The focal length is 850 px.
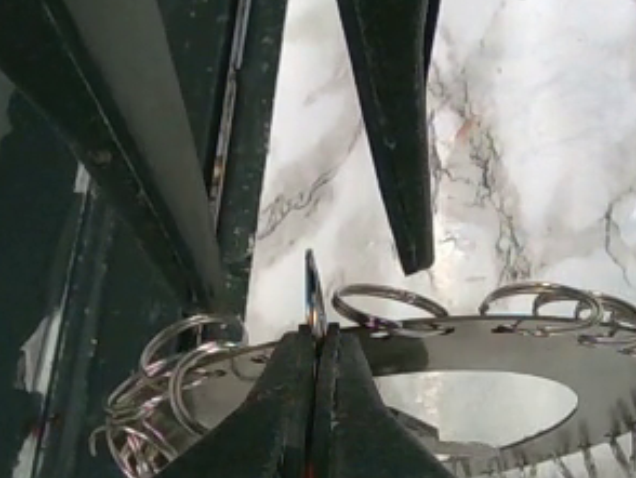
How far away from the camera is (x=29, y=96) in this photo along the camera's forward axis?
106 millimetres

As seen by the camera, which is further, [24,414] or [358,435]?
[24,414]

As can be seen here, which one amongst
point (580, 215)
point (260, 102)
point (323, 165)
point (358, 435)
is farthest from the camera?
point (260, 102)

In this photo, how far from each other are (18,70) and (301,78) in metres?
0.29

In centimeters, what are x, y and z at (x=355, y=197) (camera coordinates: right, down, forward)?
(1.6, -1.7, 35.7)

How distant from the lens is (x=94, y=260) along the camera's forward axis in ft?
1.29

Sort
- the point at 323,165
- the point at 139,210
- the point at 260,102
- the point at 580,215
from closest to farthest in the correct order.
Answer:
1. the point at 139,210
2. the point at 580,215
3. the point at 323,165
4. the point at 260,102

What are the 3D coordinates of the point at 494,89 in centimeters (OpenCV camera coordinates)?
(7.4, -6.2, 35.1)

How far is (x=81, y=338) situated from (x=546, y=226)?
0.680ft

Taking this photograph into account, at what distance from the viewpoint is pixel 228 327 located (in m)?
0.36

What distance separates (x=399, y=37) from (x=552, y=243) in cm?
22.8

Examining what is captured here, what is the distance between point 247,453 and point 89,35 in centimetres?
5.4

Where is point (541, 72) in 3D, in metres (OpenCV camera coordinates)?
(0.092, -0.068, 0.345)

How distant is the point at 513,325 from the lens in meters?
0.17

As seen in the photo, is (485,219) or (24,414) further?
(24,414)

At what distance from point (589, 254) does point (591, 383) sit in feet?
0.42

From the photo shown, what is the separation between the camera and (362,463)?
89 millimetres

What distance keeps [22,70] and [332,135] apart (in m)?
0.27

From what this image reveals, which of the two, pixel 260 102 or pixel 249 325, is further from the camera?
pixel 260 102

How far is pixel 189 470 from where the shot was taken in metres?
0.09

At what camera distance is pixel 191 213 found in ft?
0.43

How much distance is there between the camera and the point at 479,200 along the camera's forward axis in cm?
33.5

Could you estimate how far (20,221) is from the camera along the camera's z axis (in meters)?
0.42
